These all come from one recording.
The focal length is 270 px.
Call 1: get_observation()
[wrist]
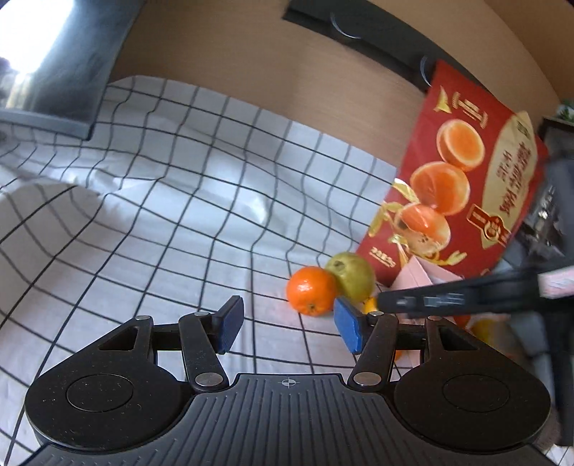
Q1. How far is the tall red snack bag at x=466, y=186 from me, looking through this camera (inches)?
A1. 12.3 inches

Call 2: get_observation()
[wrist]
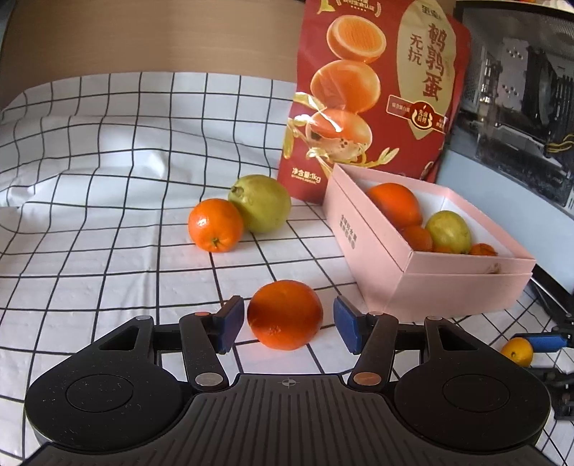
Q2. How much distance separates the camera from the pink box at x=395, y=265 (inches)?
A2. 7.0 inches

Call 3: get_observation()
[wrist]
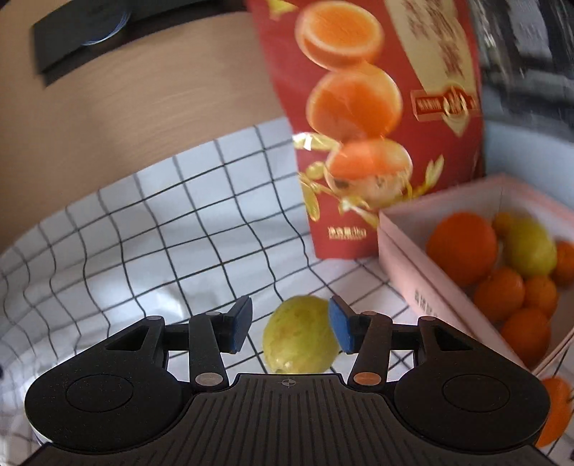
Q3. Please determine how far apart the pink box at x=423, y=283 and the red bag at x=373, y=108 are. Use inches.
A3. 6.1 inches

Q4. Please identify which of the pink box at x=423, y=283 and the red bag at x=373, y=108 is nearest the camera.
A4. the pink box

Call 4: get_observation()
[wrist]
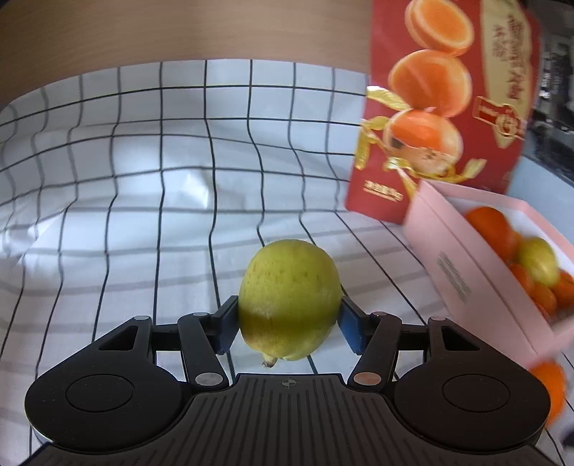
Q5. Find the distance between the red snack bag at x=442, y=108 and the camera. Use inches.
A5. 8.6 inches

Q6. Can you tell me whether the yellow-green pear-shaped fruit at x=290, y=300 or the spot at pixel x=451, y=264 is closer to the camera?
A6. the yellow-green pear-shaped fruit at x=290, y=300

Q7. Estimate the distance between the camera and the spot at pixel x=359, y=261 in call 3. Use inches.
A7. 11.7 inches

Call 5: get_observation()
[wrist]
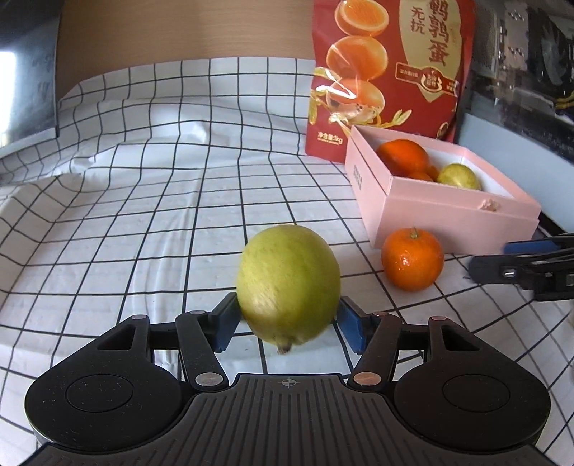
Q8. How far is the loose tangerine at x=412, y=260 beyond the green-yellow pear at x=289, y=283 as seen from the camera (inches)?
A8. 2.3 inches

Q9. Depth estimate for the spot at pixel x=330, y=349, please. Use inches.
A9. 5.8 inches

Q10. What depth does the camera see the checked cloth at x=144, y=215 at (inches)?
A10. 10.1 inches

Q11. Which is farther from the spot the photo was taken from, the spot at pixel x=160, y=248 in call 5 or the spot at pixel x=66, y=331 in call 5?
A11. the spot at pixel x=160, y=248 in call 5

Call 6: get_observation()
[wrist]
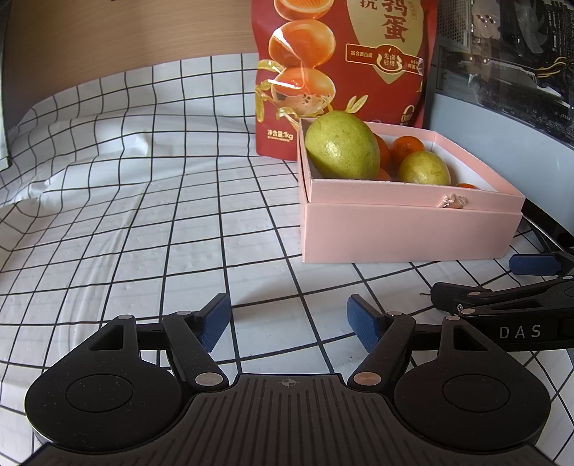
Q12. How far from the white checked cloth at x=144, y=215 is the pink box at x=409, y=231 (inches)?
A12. 10.0 inches

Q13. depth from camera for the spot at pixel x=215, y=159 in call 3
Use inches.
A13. 10.7 inches

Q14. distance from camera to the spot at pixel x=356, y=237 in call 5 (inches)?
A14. 9.5 inches

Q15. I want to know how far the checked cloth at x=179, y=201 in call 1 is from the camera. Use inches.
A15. 11.2 inches

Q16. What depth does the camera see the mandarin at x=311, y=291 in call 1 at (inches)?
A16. 9.4 inches

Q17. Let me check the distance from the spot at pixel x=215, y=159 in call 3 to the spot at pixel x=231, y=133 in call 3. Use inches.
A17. 1.3 inches

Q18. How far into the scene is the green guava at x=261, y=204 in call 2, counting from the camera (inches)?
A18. 9.5 inches

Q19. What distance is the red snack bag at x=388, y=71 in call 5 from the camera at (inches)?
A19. 12.3 inches

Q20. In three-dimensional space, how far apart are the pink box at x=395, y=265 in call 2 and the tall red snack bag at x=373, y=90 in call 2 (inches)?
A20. 9.4 inches

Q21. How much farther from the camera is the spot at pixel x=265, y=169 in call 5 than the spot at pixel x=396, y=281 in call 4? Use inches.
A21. 5.8 inches

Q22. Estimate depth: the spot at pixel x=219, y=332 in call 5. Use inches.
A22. 3.9 inches

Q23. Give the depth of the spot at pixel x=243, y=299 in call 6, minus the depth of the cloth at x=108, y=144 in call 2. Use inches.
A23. -3.2 inches

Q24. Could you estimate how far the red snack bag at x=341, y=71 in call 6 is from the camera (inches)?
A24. 11.5 inches

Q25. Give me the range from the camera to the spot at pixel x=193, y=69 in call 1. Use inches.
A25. 11.9 inches

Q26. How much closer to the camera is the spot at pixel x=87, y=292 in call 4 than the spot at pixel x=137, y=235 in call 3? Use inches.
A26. 3.8 inches

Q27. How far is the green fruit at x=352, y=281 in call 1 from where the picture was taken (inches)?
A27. 10.3 inches

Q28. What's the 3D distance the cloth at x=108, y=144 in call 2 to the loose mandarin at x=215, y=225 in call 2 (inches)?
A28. 7.5 inches

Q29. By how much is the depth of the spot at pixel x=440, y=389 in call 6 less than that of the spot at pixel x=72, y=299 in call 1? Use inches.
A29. 4.0 inches

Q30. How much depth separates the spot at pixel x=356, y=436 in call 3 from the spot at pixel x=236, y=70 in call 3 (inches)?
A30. 8.0 inches

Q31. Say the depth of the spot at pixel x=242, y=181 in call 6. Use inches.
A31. 12.6 inches

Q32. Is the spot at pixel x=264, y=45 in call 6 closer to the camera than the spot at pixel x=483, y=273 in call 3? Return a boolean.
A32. false

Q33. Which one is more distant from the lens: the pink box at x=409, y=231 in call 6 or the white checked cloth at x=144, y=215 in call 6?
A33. the white checked cloth

